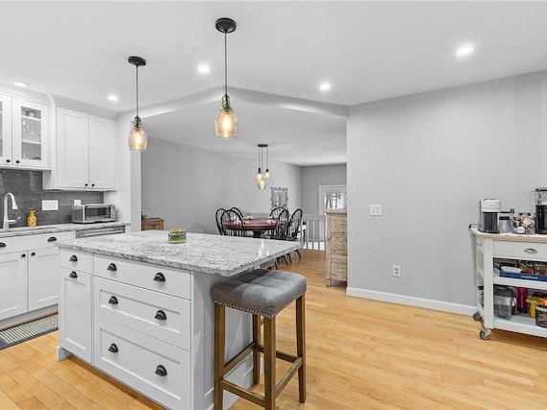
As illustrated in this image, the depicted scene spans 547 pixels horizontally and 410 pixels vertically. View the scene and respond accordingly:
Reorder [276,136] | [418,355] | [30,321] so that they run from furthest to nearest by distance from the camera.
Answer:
[276,136] > [30,321] > [418,355]

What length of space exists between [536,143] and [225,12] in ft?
9.72

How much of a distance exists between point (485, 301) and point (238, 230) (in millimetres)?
3649

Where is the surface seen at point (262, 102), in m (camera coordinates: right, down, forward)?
(-0.12, -1.13, 3.22)

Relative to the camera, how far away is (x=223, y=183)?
21.5 feet

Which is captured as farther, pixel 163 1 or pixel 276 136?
pixel 276 136

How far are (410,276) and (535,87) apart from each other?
7.02 feet

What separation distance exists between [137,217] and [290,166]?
19.8 ft

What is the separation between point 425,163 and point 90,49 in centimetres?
334

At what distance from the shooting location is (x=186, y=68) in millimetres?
2593

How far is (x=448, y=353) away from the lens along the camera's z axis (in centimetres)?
231

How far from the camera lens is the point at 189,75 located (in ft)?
8.96

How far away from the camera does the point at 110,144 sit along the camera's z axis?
3.81 m

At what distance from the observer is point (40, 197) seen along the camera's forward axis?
3355mm

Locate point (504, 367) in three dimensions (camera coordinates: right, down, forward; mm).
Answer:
(1639, 1157, 2158)

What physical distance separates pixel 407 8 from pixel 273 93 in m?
1.64

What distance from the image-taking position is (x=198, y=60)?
95.9 inches

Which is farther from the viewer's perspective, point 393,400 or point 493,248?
point 493,248

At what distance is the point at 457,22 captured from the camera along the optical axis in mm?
1999

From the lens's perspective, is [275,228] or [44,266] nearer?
[44,266]

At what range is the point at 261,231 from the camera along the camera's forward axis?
5.62m

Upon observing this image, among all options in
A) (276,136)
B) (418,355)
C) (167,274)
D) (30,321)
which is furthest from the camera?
(276,136)

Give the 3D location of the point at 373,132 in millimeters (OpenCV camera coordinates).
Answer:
(1180, -868, 3523)
